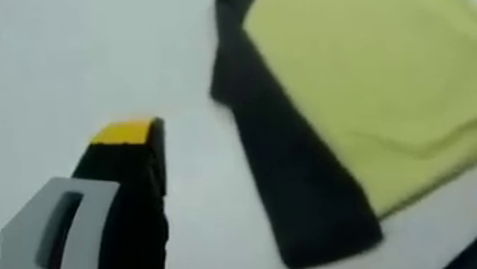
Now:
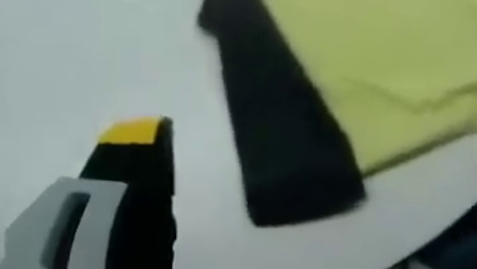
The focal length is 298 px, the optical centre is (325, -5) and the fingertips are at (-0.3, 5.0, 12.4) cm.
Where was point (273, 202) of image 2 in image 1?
[302, 249]
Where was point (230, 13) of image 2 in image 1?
[236, 79]
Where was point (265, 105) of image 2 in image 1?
[282, 167]
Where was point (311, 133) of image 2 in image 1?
[327, 187]
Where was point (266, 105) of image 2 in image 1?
[284, 167]
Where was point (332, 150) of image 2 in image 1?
[347, 199]
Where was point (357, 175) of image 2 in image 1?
[374, 218]
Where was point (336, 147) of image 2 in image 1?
[351, 196]
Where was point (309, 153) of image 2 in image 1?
[328, 204]
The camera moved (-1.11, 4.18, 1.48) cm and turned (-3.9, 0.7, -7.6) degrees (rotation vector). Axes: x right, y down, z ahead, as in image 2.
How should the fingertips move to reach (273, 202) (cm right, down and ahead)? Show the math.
In image 1: (302, 249)
Lens distortion: too large to triangulate
Depth ≈ 17.4 cm
Right of the camera ≈ -3.8 cm
Down from the camera ≈ 14.9 cm
Offset = (right, down, depth) - fingertips = (-3.8, 14.9, 17.4) - (-0.3, 5.0, 12.4) = (-3.5, 9.9, 5.0) cm
Is that point where the fingertips would close? no
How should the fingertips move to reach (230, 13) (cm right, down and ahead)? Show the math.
In image 1: (236, 79)
Lens distortion: too large to triangulate
Depth ≈ 29.2 cm
Right of the camera ≈ -9.8 cm
Down from the camera ≈ 1.8 cm
Offset = (right, down, depth) - fingertips = (-9.8, 1.8, 29.2) - (-0.3, 5.0, 12.4) = (-9.5, -3.2, 16.8) cm
Is that point where the fingertips would close? no
